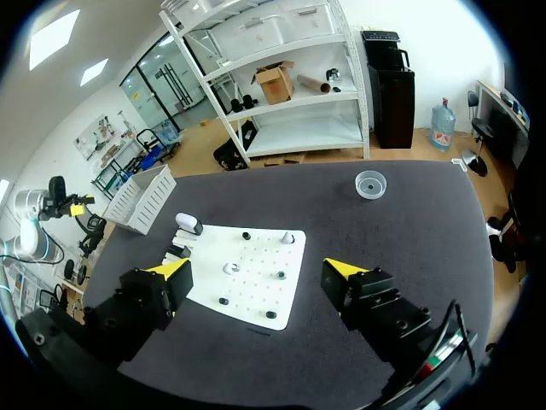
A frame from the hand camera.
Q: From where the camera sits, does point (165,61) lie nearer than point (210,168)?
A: nope
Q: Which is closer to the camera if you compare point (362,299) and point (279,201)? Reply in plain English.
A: Of point (362,299) and point (279,201), the camera is closer to point (362,299).
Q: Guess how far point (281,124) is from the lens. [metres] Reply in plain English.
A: Looking through the camera, point (281,124) is about 1.85 metres away.
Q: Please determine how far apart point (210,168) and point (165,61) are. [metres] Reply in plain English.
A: The 3D distance between point (210,168) and point (165,61) comes to 2.80 metres.
